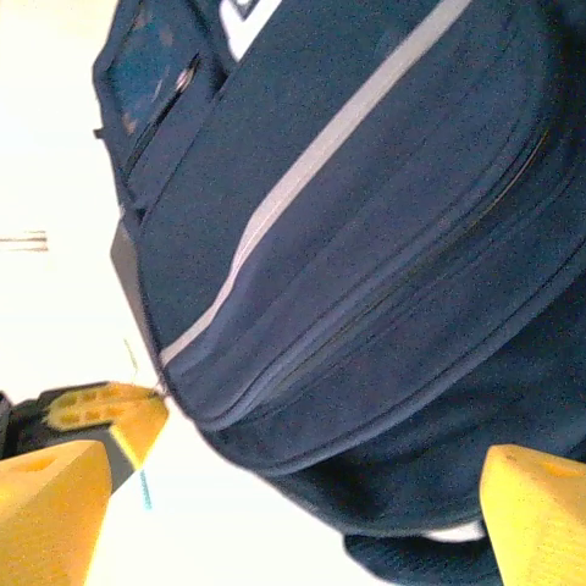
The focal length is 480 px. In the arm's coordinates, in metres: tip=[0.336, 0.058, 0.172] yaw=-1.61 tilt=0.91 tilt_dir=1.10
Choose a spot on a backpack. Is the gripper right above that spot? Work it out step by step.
Backpack: at (402, 220)
Spot straight below the gripper: (541, 364)
Offset right in the image ~ -0.032 m
Offset up in the image ~ 0.049 m
Image right, in the arm's axes = (cos(yaw), sin(yaw)) = (cos(-1.61), sin(-1.61)) = (-0.039, -0.999)
Image up, in the arm's axes = (-sin(yaw), cos(yaw)) = (0.999, -0.039)
Move = offset right * image right + offset up * image up = -0.032 * (-0.039, -0.999) + 0.049 * (0.999, -0.039) = (0.050, 0.030) m
New position = tip + move = (0.336, 0.058) + (0.050, 0.030) = (0.386, 0.088) m
Distance to move = sqrt(0.050**2 + 0.030**2) = 0.058 m
Lined up (within 0.02 m)? 0.058 >= 0.02, so no
